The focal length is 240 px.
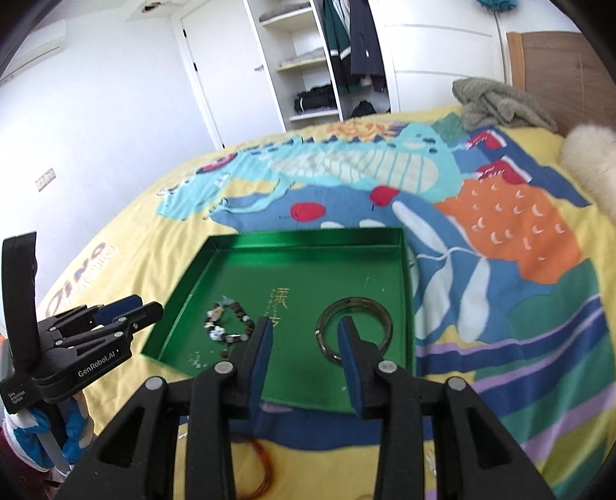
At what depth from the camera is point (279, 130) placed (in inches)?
79.88

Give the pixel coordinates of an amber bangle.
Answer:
(266, 467)

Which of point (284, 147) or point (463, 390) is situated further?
point (284, 147)

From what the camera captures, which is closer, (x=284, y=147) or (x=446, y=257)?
(x=446, y=257)

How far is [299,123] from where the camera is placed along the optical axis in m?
1.554

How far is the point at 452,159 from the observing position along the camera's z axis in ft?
1.490

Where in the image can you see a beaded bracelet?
[247,326]

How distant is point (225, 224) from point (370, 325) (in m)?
0.337

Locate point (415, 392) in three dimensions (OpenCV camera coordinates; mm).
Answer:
(32, 42, 56)

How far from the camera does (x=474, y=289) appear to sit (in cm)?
20.5

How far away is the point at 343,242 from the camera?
32.1cm

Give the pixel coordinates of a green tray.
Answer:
(402, 277)

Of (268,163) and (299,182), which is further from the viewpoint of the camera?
(268,163)

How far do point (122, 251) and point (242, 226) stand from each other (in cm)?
40.9

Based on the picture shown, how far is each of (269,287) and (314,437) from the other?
7.53 inches

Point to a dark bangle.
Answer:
(328, 312)

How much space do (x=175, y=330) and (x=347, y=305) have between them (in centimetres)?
23.2

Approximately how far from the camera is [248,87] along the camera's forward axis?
1.786m

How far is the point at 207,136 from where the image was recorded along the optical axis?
2231 millimetres

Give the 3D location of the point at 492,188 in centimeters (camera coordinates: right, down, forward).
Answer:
(31.9, -11.0, 31.1)

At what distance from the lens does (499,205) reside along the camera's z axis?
275 millimetres
